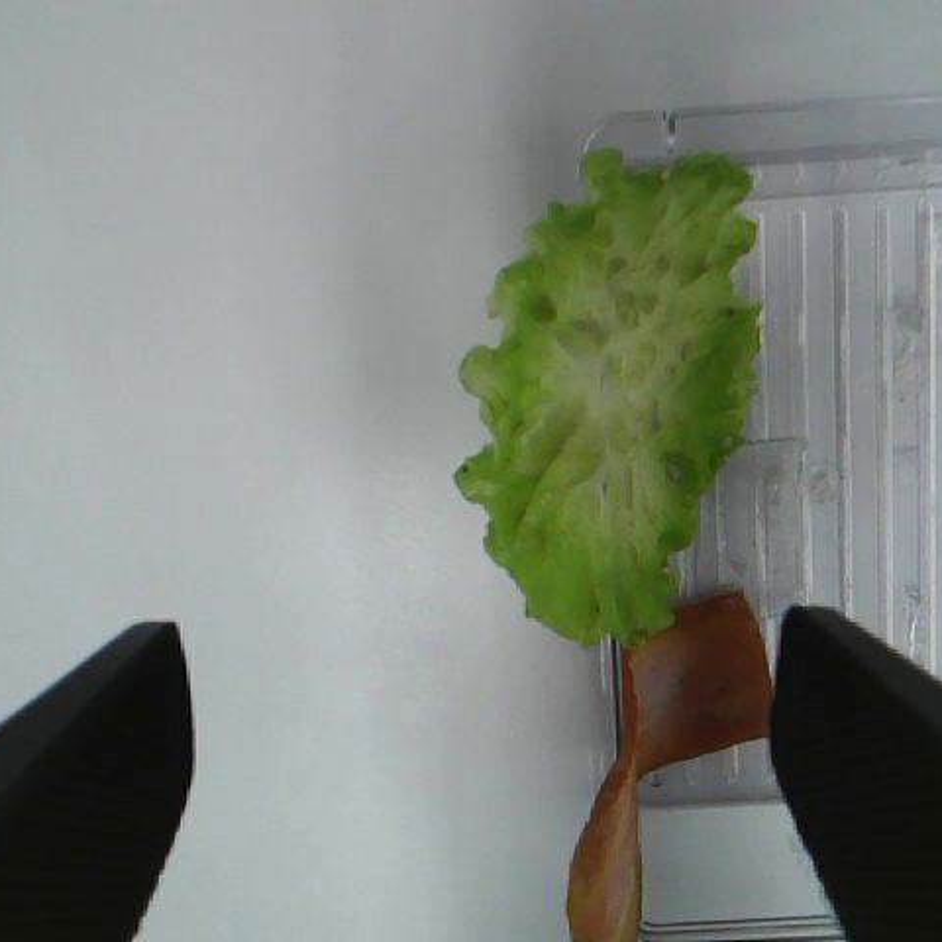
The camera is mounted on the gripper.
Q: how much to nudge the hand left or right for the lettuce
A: 1.3 inches right
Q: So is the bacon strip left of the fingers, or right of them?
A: Right
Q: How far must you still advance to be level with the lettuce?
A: 4.2 inches
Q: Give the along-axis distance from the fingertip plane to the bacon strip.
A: 5.0 inches
